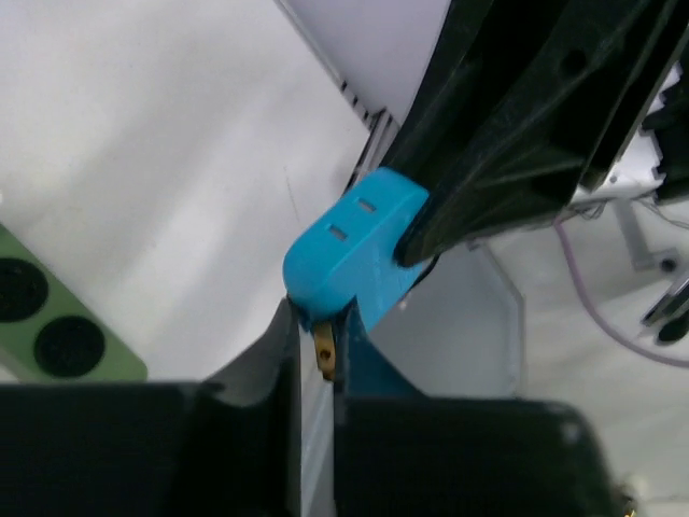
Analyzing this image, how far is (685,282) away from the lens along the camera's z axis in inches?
21.06

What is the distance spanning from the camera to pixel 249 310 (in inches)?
15.12

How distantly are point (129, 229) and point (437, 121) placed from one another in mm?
264

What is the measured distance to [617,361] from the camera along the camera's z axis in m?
1.19

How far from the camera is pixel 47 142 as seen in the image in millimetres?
291

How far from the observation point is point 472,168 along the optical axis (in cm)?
13.5

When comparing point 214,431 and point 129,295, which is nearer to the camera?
point 214,431

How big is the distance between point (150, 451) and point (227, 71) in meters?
0.49

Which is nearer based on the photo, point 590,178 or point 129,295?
point 590,178

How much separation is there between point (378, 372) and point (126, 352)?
234 millimetres

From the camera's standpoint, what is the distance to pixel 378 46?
2.119 feet

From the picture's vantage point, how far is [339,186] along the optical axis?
55.3cm

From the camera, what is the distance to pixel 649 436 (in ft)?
4.64

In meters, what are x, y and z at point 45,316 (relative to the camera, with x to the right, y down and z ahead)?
(-0.169, 0.031, 0.237)

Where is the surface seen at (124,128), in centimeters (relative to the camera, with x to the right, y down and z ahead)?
(-17.7, -10.8, 33.9)

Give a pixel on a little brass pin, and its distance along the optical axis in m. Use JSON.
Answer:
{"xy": [325, 350], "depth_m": 0.134}

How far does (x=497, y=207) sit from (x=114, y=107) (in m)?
0.32

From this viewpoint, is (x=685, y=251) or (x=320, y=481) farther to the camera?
(x=685, y=251)
